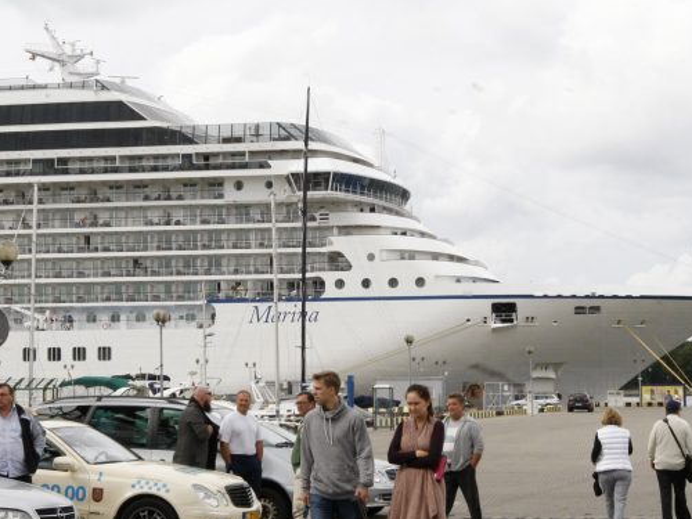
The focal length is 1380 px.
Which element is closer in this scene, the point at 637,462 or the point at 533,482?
the point at 533,482

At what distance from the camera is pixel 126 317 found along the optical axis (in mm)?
60415

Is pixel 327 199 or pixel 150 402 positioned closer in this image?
pixel 150 402

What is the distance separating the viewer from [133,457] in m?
13.7

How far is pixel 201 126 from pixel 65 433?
1997 inches

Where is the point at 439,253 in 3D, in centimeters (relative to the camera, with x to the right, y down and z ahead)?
(402, -24, 5947)

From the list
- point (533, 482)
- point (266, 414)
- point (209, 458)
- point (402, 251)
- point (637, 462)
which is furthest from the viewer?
point (402, 251)

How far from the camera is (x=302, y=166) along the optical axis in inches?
2378

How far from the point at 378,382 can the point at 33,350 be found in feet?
48.6

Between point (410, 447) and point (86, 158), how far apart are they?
54851 mm

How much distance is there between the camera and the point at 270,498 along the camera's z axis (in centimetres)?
1540

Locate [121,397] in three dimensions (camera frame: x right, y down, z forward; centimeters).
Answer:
(-260, 160, 1585)

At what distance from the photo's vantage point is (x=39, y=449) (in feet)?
41.5

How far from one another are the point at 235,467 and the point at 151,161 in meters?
48.8

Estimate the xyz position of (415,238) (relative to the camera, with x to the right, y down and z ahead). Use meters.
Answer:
(3.03, -0.90, 59.86)

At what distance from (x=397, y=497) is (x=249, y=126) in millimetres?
53925

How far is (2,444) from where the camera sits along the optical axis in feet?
41.2

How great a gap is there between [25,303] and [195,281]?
7.91m

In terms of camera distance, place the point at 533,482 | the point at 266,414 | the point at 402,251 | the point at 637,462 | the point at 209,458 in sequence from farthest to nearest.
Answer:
the point at 402,251 > the point at 266,414 > the point at 637,462 > the point at 533,482 > the point at 209,458

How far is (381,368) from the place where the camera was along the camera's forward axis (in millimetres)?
59004

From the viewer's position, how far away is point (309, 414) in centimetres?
1006

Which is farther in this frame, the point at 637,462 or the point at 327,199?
the point at 327,199

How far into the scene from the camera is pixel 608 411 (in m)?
14.8
